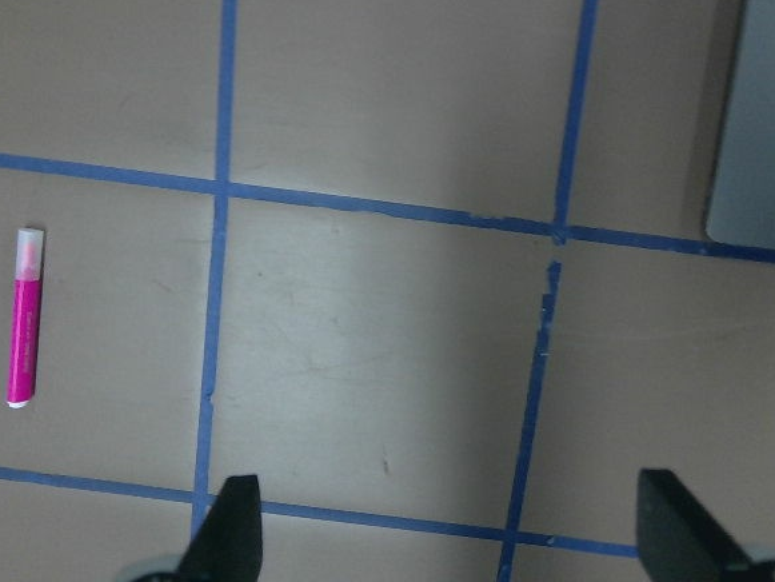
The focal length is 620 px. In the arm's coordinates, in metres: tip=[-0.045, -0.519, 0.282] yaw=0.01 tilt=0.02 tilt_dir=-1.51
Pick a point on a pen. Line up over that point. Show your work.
Pen: pixel (26, 318)
Spot straight below the gripper: (416, 291)
Gap right in the picture ≈ -0.283 m
Gap up in the picture ≈ -0.011 m
Picture right, in the arm's axes = (cos(yaw), sin(yaw)) = (cos(0.01), sin(0.01)) = (1.000, 0.010)
Picture up, in the arm's axes = (-sin(yaw), cos(yaw)) = (-0.010, 1.000)
Move = gap right * picture right + gap up * picture up = -0.283 * (1.000, 0.010) + (-0.011) * (-0.010, 1.000) = (-0.283, -0.014) m
Target = tip + move = (-0.045, -0.519) + (-0.283, -0.014) = (-0.328, -0.533) m
Distance to move = sqrt((-0.283)^2 + (-0.014)^2) = 0.283 m
Lined up before the move (within 0.02 m)? 0.283 >= 0.02, so no
